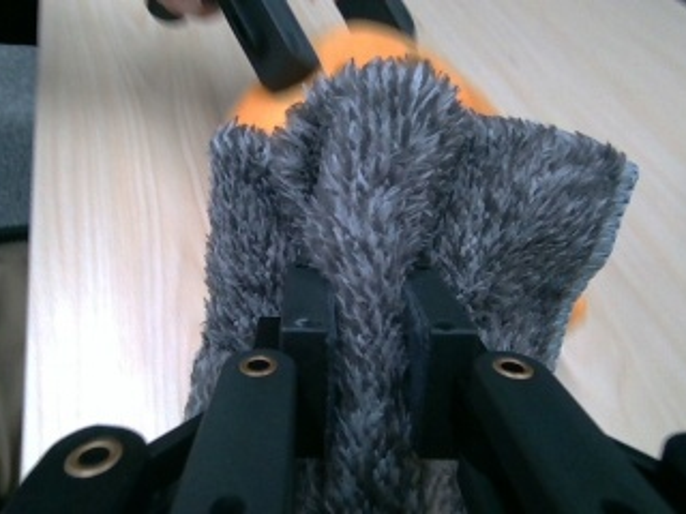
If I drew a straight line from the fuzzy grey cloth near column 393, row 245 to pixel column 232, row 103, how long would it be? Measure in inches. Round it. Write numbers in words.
Nine inches.

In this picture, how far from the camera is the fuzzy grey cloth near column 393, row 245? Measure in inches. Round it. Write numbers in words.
Three inches.

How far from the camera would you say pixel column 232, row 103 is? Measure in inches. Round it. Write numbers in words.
Eleven inches.

